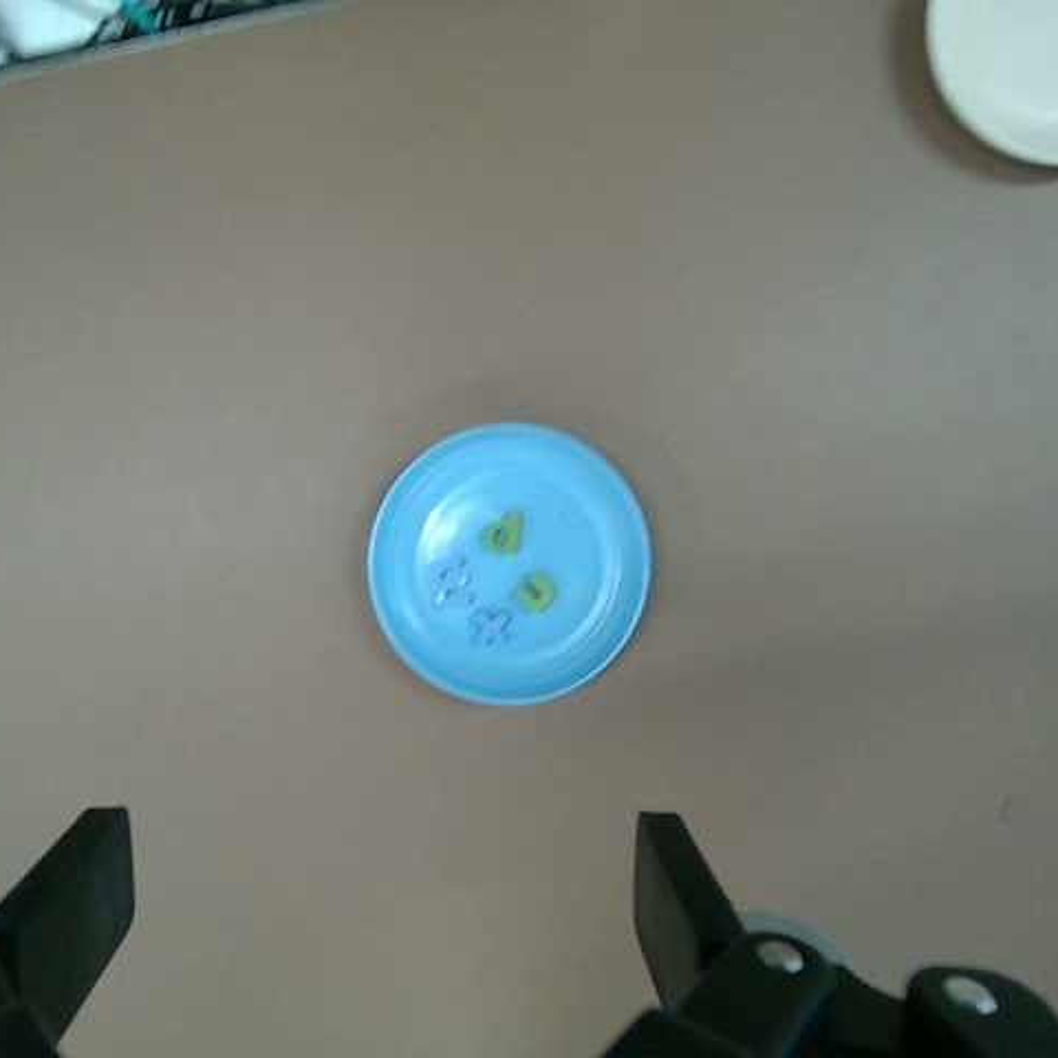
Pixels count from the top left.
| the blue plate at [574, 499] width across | 20.1 cm |
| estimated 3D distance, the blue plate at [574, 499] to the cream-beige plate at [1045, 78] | 45.0 cm |
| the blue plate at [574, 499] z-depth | 62.5 cm |
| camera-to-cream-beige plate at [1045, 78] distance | 60.6 cm |
